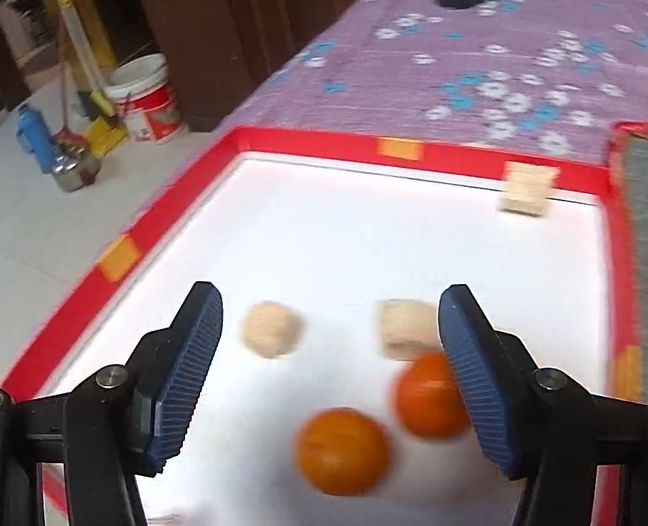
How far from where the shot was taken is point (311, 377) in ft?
0.63

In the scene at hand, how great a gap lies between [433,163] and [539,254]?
0.294ft

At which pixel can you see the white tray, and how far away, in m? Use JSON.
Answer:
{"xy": [163, 221], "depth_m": 0.262}

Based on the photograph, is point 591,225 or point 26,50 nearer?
point 591,225

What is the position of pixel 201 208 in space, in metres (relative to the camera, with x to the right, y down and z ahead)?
(-0.082, -0.035, 0.286)

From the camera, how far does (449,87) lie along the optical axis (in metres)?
0.35

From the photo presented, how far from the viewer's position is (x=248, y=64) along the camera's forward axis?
147.7 centimetres

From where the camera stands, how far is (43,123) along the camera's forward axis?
5.625ft

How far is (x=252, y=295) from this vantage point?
230 millimetres

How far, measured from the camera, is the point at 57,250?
1.50 metres

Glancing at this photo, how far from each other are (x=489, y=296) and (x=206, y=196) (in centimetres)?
19.2

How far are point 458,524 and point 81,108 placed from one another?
2.59 metres

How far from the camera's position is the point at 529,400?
7.3cm

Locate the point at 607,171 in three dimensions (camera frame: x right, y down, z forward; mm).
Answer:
(165, -47, 214)

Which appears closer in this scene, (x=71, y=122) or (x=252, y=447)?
(x=252, y=447)

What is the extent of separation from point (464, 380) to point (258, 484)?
0.359 feet

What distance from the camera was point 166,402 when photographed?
0.08m

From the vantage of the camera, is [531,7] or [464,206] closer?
[464,206]

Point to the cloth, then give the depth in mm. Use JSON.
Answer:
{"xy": [477, 43], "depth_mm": 400}
